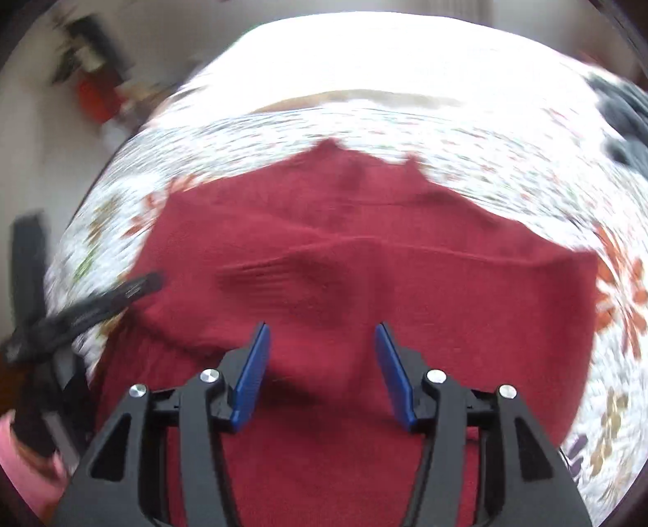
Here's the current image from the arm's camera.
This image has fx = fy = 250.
1. Out of the spot at [392, 67] and the spot at [221, 405], which one is the farther away?
the spot at [392, 67]
2. How distant is the spot at [507, 135] from the spot at [221, 405]?
about 16.8 in
3. What's the depth to the spot at [484, 281]?
about 7.2 in
4. Give me the range from the camera to the spot at [507, 135].
about 10.3 in
5. Tell me if the spot at [154, 291] is beyond 20 in from the camera.
no
6. From where this photo was taken, how far away is the spot at [279, 264]?
about 8.4 in
